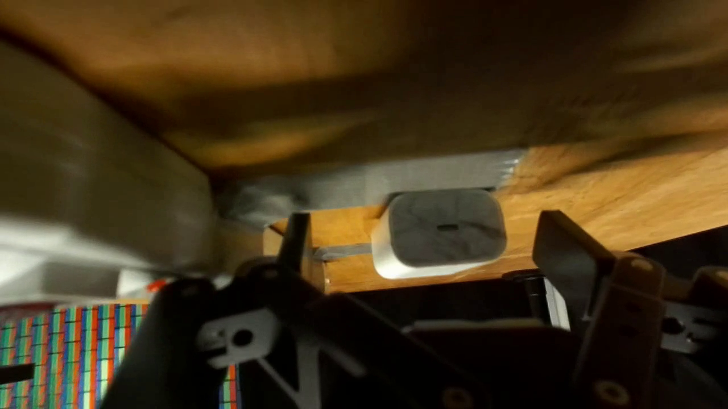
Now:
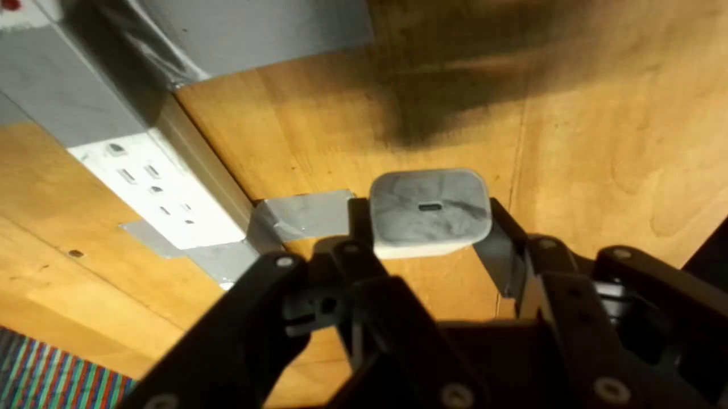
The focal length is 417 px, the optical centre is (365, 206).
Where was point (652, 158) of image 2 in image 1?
[684, 215]
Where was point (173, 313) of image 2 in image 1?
hidden
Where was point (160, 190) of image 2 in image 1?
hidden
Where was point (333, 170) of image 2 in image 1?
hidden
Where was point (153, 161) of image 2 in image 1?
hidden
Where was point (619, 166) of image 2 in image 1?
[653, 218]
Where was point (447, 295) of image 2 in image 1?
hidden
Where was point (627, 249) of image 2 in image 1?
on the gripper
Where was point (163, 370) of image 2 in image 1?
on the gripper
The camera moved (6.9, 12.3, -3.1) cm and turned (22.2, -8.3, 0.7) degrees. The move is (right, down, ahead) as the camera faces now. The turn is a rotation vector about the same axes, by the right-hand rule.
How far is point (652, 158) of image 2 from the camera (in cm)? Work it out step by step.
Same point in image 1: (684, 215)
Lens distortion: small
Without the rotation = (684, 215) rotated by (-22.2, 8.3, -0.7) degrees = (833, 396)
Disparity in y = 396 - 158 = 238 px
Pixels from centre = 396 - 206 = 190 px
Depth = (focal length * move down - pixels from centre * move ahead) / disparity = (417 * 12.3 - 190 * (-3.1)) / 238 = (5129.1 - (-589)) / 238 = 5718.1 / 238 = 24.0 cm
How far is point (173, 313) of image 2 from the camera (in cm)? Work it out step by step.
Same point in image 1: hidden, so can't triangulate
Depth by eye ~ 38.5 cm
